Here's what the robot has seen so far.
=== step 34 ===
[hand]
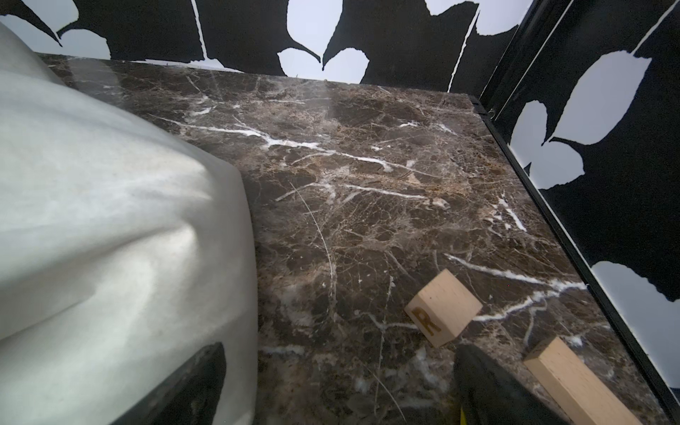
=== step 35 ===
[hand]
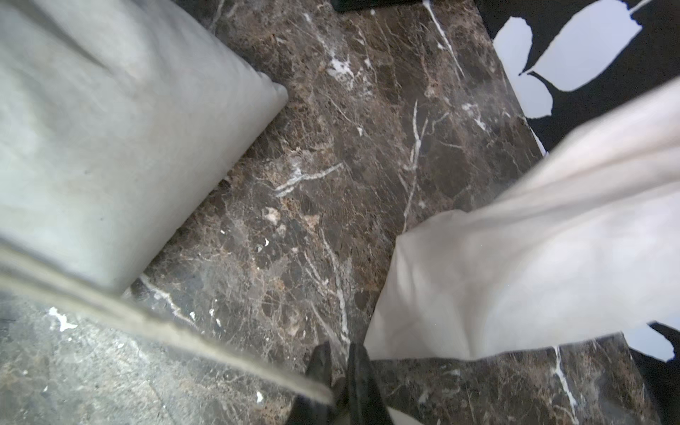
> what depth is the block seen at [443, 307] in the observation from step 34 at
About 5.8 in.
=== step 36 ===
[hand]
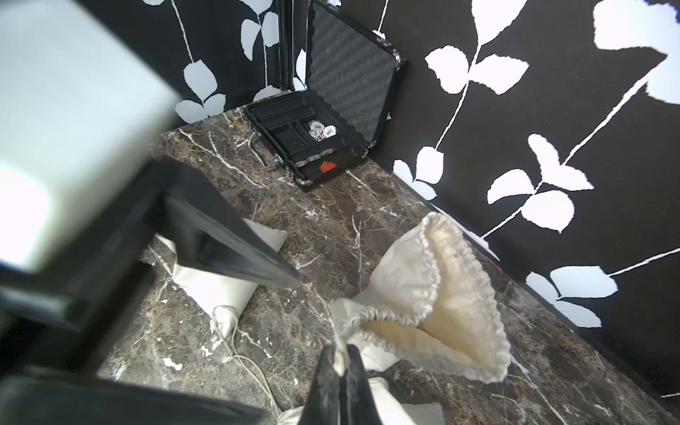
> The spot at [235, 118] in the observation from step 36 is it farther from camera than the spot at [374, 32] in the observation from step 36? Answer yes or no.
Yes.
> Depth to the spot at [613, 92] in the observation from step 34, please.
About 10.2 in.
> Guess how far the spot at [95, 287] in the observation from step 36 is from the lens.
About 3.4 in.
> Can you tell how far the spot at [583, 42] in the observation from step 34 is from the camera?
About 11.4 in.
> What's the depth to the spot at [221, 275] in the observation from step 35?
About 7.6 in.
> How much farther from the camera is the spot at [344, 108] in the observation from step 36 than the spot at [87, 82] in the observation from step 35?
21.7 in.
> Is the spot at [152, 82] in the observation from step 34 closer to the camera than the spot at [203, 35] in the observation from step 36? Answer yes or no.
Yes.
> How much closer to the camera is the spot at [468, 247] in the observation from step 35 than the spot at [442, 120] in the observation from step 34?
7.4 in.
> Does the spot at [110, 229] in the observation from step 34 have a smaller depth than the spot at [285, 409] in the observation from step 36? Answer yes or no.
Yes.
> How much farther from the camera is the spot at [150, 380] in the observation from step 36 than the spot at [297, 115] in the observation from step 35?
4.3 in.
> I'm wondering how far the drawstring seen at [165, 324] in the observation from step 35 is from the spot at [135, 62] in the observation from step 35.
About 6.2 in.
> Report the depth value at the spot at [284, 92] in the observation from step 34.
About 13.0 in.
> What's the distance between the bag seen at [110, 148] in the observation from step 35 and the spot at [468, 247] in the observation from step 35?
About 7.2 in.
